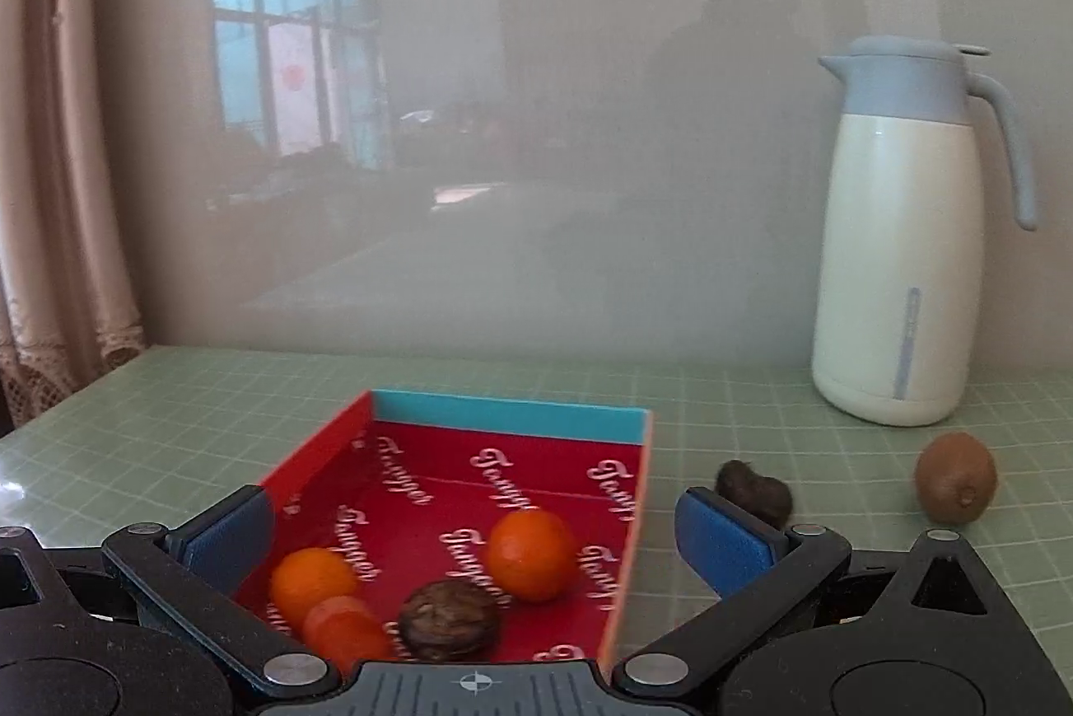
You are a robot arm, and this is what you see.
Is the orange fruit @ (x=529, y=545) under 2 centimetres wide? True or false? False.
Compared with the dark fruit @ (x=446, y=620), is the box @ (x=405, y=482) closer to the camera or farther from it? Farther.
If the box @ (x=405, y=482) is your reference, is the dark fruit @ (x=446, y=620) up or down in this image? Down.
